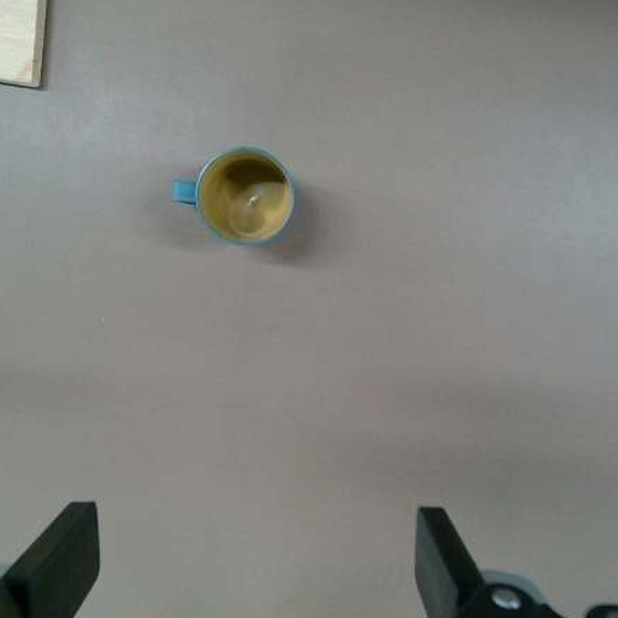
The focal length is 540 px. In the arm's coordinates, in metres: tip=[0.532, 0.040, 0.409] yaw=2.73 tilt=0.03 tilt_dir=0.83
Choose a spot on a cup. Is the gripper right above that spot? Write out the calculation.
Cup: at (243, 192)
Spot straight below the gripper: (287, 319)
Offset right in the image ≈ -0.042 m
Offset up in the image ≈ 0.130 m
Image right, in the arm's axes = (cos(yaw), sin(yaw)) = (cos(2.73), sin(2.73)) = (-0.916, 0.400)
Image up, in the arm's axes = (-sin(yaw), cos(yaw)) = (-0.400, -0.916)
Move = offset right × image right + offset up × image up = -0.042 × (-0.916, 0.400) + 0.130 × (-0.400, -0.916) = (-0.014, -0.136) m
Goal = tip + move = (0.532, 0.040) + (-0.014, -0.136) = (0.518, -0.096) m
Length of the move = √((-0.014)² + (-0.136)²) = 0.137 m
Lined up (within 0.02 m)? 0.137 ≥ 0.02, so no
